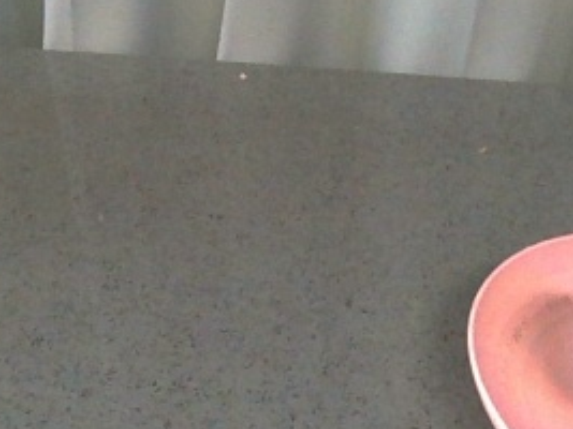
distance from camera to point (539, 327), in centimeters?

46.5 centimeters

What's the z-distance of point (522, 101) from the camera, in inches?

27.9 inches

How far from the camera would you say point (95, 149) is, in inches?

24.0 inches

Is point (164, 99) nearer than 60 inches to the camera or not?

yes

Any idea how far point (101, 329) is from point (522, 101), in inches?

16.4 inches

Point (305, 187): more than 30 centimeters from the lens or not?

yes

